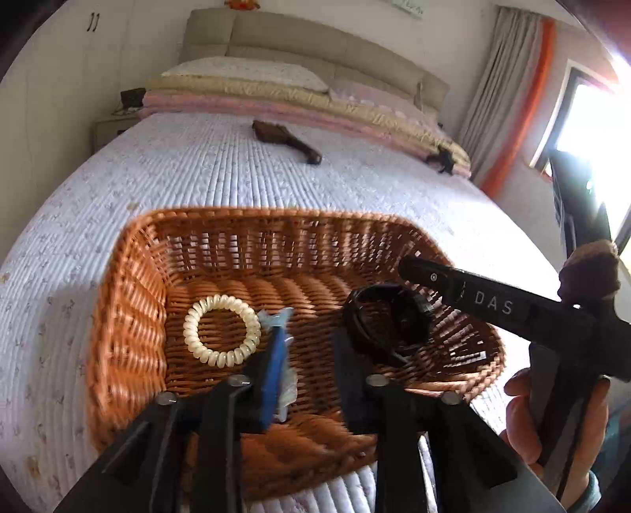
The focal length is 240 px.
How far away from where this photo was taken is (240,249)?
19.6 cm

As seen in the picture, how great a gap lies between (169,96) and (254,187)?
732 mm

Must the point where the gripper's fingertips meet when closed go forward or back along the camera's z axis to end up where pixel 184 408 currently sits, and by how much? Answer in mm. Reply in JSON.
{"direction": "back", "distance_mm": 63}

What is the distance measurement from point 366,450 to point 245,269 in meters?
0.167

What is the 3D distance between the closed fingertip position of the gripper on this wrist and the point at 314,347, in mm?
49

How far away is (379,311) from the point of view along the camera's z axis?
19.0cm

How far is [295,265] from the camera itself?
22.2 centimetres

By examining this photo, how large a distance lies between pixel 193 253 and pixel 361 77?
1641 mm

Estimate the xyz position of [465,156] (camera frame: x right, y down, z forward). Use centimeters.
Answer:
(94.1, -68.6, 113.7)

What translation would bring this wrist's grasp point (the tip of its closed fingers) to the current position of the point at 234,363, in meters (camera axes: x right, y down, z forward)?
(-0.048, 0.024, 0.011)

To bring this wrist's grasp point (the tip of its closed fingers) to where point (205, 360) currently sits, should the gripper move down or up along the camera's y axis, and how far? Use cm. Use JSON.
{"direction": "down", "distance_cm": 2.2}

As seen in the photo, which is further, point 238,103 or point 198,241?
point 238,103

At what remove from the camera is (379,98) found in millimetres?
942

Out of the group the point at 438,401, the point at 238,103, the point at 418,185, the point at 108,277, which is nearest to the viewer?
the point at 438,401

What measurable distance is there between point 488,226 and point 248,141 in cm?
76.5

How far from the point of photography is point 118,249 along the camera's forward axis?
12.2 centimetres

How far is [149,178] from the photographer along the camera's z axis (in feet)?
0.984

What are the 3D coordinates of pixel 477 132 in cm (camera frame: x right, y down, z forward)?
(145.3, -120.0, 149.4)

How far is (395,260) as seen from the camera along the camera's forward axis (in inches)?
10.33

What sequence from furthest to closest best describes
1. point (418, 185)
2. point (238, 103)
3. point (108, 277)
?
1. point (238, 103)
2. point (418, 185)
3. point (108, 277)

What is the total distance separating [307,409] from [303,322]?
0.067 meters

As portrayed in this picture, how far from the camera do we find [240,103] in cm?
73.4

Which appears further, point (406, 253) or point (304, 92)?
point (304, 92)

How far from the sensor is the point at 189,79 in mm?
617

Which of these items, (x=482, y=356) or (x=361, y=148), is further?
(x=361, y=148)

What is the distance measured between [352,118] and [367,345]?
3.343ft

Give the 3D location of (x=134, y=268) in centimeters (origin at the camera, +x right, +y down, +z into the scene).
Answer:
(-11.6, -0.1, 13.0)
